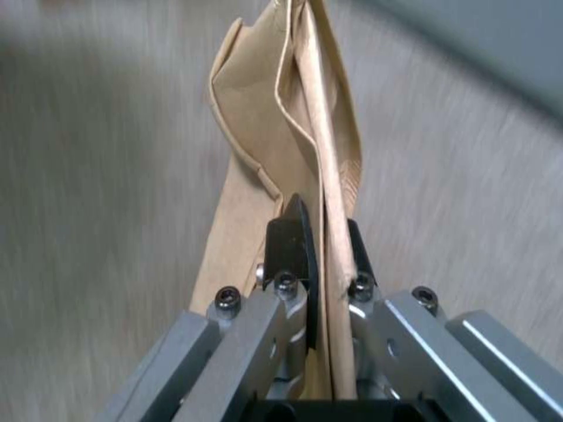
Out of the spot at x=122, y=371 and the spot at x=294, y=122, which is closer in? the spot at x=294, y=122
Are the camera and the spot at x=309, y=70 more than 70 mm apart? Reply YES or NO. YES
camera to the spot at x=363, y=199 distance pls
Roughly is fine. 284 mm
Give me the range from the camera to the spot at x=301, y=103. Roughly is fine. 134 mm
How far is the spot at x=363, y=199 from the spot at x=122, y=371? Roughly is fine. 228 mm
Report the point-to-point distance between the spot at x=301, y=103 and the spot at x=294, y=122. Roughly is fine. 8 mm
